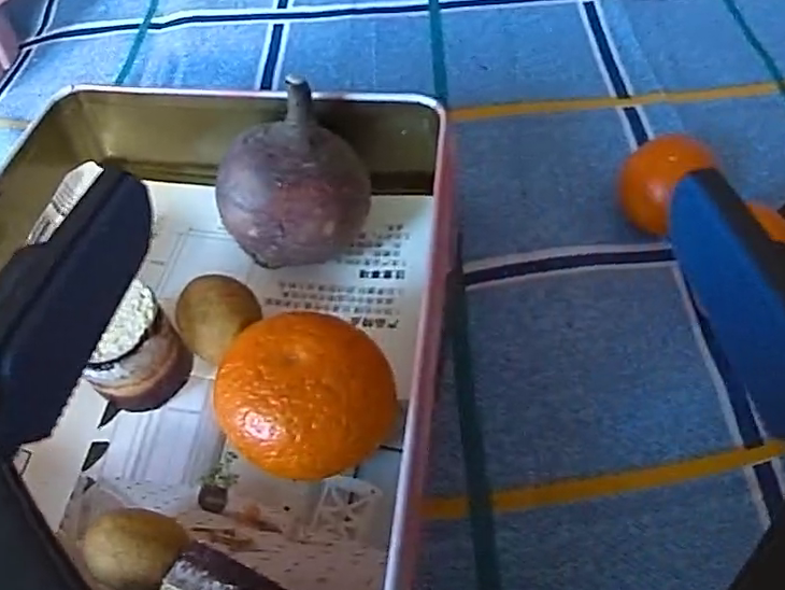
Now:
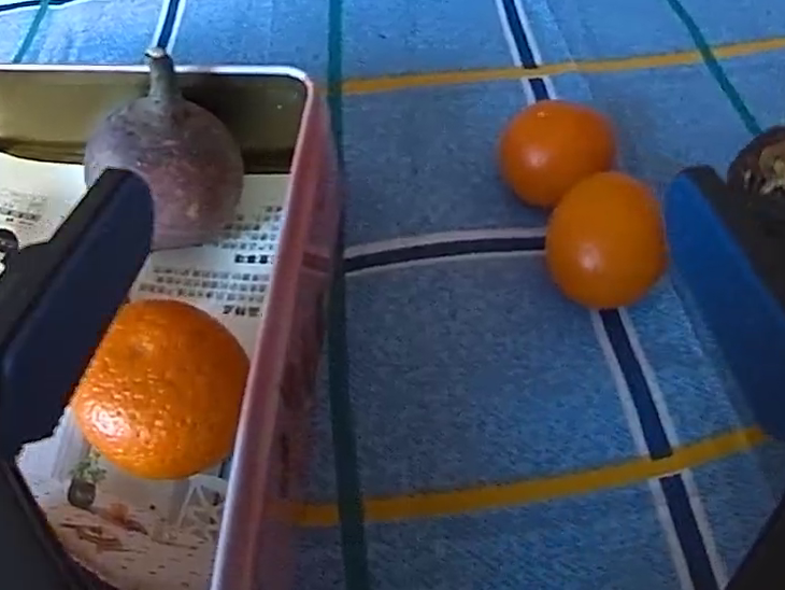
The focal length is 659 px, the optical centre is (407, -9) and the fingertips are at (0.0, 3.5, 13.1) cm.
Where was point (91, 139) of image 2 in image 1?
[225, 160]
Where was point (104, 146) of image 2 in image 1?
[243, 167]
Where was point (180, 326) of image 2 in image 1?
[332, 336]
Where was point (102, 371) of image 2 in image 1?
[257, 380]
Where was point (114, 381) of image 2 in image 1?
[270, 388]
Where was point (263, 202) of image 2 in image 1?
[386, 221]
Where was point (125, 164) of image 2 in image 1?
[263, 184]
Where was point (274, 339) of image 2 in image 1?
[429, 349]
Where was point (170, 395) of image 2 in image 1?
[327, 400]
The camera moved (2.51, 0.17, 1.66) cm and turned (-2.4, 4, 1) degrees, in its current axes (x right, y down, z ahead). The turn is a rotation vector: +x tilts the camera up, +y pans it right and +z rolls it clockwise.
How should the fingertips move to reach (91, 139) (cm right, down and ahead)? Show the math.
In image 1: (225, 160)
Lens distortion: too large to triangulate
Estimated depth ≈ 17.6 cm
Right of the camera ≈ -9.4 cm
Down from the camera ≈ 4.4 cm
From the fingertips = (right, down, depth) − fingertips = (-9.4, 4.4, 17.6) − (0.0, 3.5, 13.1) = (-9.4, 0.9, 4.5) cm
Would closing now pinch that exact spot? no
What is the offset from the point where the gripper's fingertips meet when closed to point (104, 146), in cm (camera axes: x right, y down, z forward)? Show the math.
In image 1: (243, 167)
Lens distortion: too large to triangulate
Estimated depth ≈ 17.1 cm
Right of the camera ≈ -8.7 cm
Down from the camera ≈ 4.5 cm
From the fingertips = (right, down, depth) − fingertips = (-8.7, 4.5, 17.1) − (0.0, 3.5, 13.1) = (-8.7, 1.0, 4.0) cm
Would closing now pinch that exact spot? no
